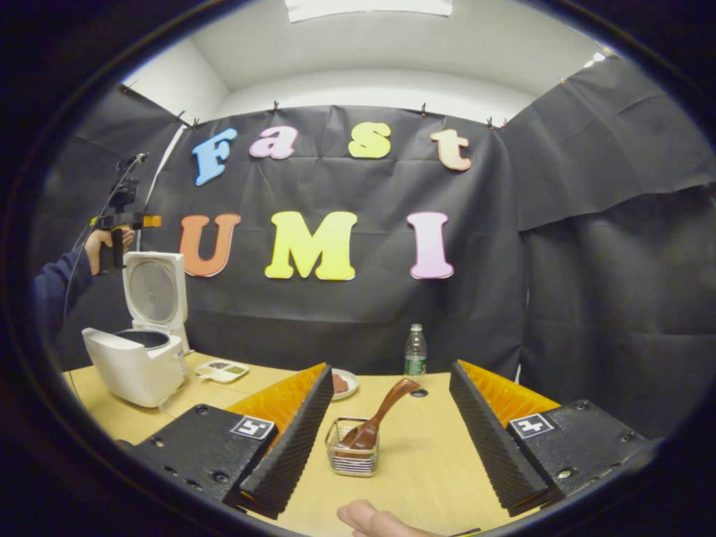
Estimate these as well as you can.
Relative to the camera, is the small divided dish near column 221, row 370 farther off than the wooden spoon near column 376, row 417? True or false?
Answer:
True
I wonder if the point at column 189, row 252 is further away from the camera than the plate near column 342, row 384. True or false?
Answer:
True
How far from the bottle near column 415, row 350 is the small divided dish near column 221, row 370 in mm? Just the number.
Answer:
645
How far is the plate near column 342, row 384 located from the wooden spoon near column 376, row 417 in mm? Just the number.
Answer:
369
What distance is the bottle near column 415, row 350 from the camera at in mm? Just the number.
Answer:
626
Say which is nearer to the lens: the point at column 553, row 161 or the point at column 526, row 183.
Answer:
point at column 553, row 161
